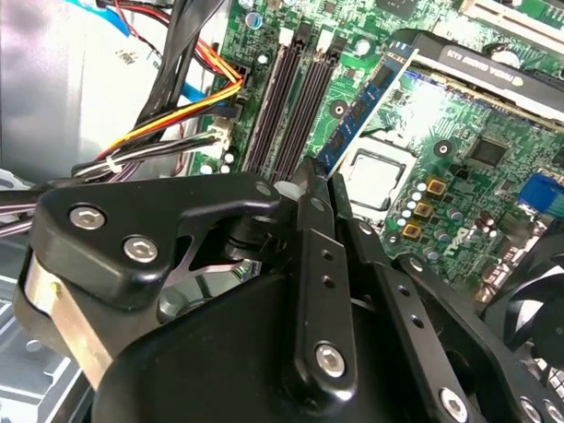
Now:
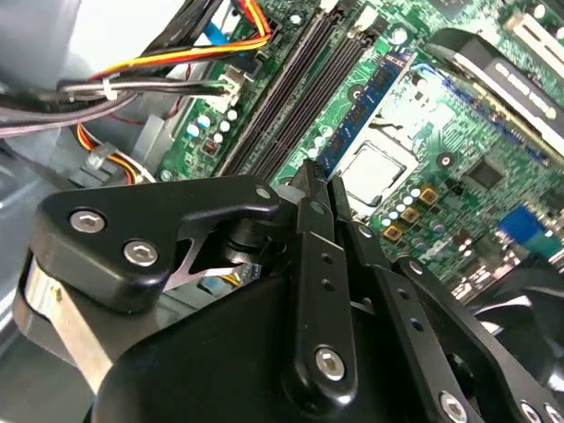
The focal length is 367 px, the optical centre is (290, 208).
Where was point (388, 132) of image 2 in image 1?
[378, 136]
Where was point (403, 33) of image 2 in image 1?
[365, 43]
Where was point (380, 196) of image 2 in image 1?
[388, 198]
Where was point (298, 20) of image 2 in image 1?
[264, 59]
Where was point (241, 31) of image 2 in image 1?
[219, 83]
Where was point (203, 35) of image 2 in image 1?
[182, 97]
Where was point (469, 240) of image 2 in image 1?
[491, 221]
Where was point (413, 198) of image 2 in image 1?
[421, 193]
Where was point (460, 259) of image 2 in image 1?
[489, 241]
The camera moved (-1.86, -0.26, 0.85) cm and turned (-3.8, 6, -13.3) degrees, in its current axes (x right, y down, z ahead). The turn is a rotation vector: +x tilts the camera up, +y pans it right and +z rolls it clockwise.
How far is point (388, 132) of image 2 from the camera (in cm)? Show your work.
In image 1: (378, 136)
Lens distortion: small
Corrected for the turn = (378, 136) rotated by (3.8, -6, 13.3) degrees = (356, 130)
Disparity in x = 356 − 388 = -32 px
Pixels from centre = 356 − 290 = 66 px
Depth = (focal length × move right − pixels from centre × move ahead) ÷ disparity = (367 × (-1.86) − 66 × 0.85) ÷ (-32) = (-682.62 − 56.1) ÷ (-32) = -738.72 ÷ (-32) = 23.1 cm
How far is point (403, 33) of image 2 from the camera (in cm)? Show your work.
In image 1: (365, 43)
Lens distortion: small
Corrected for the turn = (365, 43) rotated by (3.8, -6, 13.3) degrees = (367, 35)
Disparity in x = 367 − 403 = -36 px
Pixels from centre = 367 − 290 = 77 px
Depth = (focal length × move right − pixels from centre × move ahead) ÷ disparity = (367 × (-1.86) − 77 × 0.85) ÷ (-36) = (-682.62 − 65.45) ÷ (-36) = -748.07 ÷ (-36) = 20.8 cm
